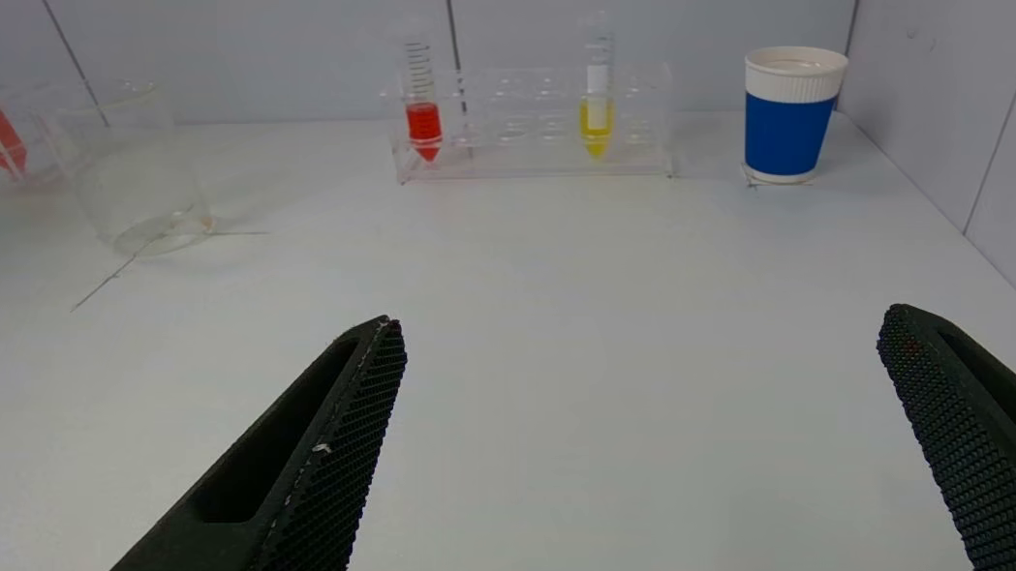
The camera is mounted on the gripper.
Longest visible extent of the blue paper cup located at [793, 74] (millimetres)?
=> 109 mm
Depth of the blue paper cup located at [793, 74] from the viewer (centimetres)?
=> 45.6 cm
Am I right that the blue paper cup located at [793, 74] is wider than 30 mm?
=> Yes
